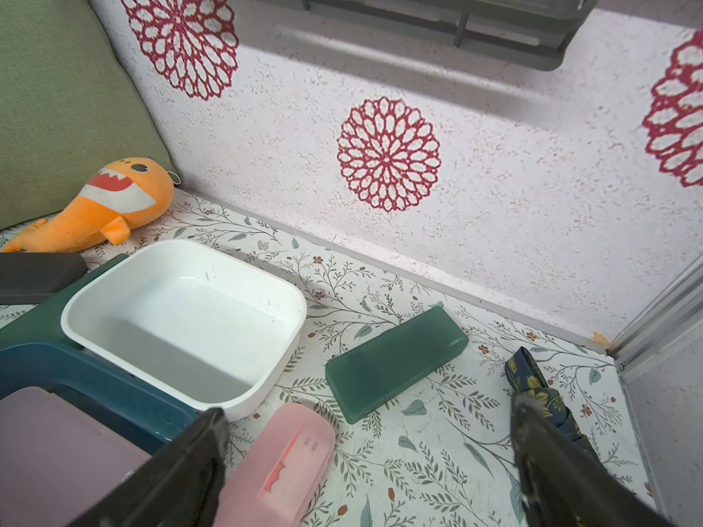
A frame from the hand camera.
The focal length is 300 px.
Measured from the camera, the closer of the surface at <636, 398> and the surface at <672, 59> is the surface at <672, 59>.
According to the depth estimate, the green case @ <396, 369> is 37.7 cm from the camera.
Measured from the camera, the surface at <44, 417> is 30.4 cm away.
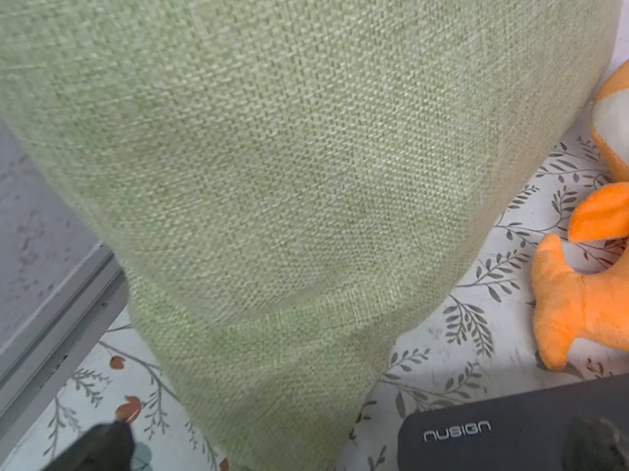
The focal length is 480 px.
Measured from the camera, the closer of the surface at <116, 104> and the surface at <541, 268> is the surface at <116, 104>.
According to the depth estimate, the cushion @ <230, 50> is 10.6 cm from the camera.
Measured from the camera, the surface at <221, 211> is 13.6 cm away.
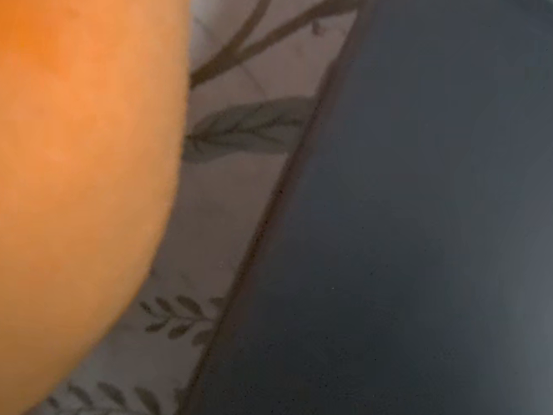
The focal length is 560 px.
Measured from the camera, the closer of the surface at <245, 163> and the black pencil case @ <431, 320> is the black pencil case @ <431, 320>.
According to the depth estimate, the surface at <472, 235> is 7.4 cm from the camera.
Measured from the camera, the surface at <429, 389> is 7.5 cm away.
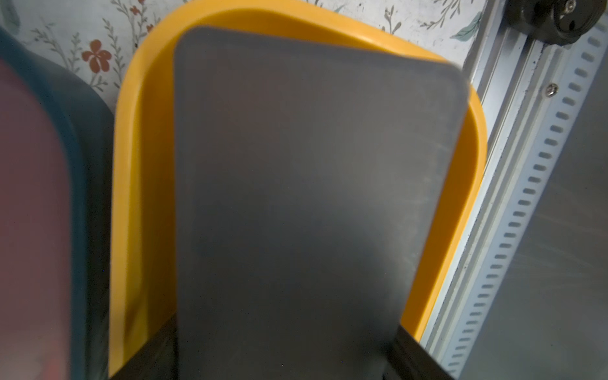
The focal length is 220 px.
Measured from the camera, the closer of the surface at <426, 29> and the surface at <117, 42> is the surface at <117, 42>.
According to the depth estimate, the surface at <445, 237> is 12.0 cm from the camera.
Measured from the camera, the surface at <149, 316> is 8.7 cm away.
